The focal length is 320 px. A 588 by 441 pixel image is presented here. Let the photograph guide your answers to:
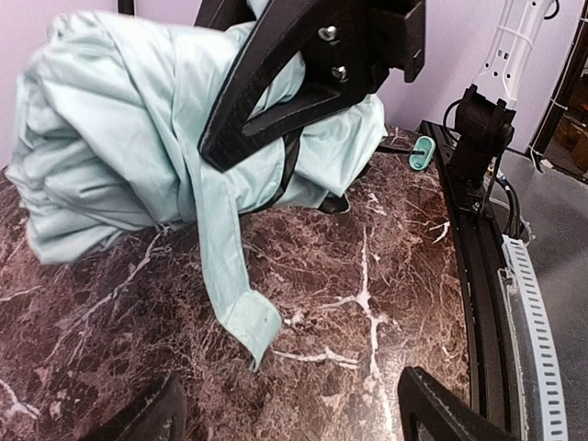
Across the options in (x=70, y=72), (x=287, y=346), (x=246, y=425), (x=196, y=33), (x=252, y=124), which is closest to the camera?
(x=70, y=72)

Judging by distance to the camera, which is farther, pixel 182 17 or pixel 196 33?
pixel 182 17

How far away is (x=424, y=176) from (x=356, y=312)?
0.280 metres

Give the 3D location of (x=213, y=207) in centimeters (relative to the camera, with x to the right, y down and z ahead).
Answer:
(-2.5, -0.5, 10.6)

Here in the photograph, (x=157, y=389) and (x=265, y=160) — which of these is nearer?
(x=157, y=389)

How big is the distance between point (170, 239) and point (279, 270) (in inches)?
4.74

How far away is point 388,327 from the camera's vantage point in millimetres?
266

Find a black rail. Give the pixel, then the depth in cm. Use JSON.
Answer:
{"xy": [487, 276], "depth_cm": 31.8}

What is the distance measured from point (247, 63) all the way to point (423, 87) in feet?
2.059

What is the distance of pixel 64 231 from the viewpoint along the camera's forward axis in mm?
76

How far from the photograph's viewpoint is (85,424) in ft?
0.561

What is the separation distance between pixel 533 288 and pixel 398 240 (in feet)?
0.637

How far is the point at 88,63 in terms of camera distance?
6.1cm

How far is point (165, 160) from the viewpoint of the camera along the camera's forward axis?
84 millimetres

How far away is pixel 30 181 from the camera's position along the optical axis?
6.6 centimetres

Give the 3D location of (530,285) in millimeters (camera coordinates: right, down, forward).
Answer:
(305, 79, 307)

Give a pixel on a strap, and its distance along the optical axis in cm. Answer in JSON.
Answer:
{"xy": [241, 313], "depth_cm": 11.7}

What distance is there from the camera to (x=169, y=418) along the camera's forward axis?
0.078 meters

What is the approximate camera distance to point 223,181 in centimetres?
10.9
